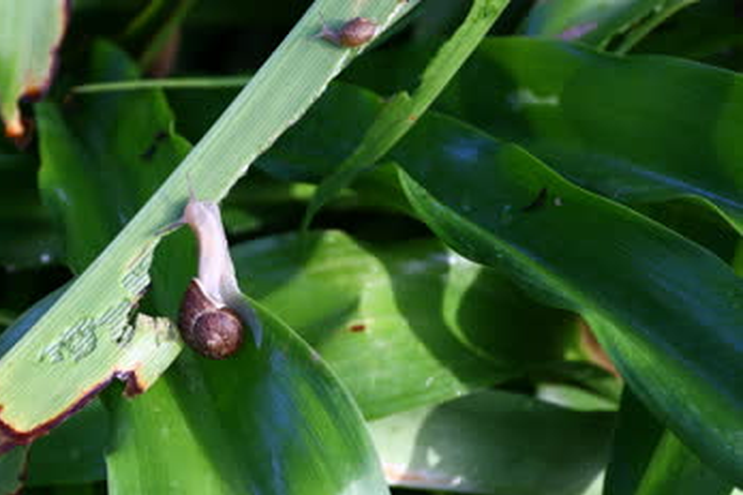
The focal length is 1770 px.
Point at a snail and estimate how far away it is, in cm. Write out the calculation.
Position in the image: (213, 290)
Opposite edges: (204, 202), (221, 358)
Size in the image = √((221 − 204)² + (358 − 202)²) = 157 px
Real size ≈ 5.1 cm
Depth = focal length × real size ÷ size in the image = 1770 × 5.1 ÷ 157 = 57.5 cm
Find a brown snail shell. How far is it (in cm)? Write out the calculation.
Position in the image: (208, 324)
Opposite edges: (187, 288), (230, 354)
Size in the image = √((230 − 187)² + (354 − 288)²) = 79 px
Real size ≈ 2.6 cm
Depth = focal length × real size ÷ size in the image = 1770 × 2.6 ÷ 79 = 58.3 cm
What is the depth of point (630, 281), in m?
0.622
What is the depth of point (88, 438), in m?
0.687
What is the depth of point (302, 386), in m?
0.587
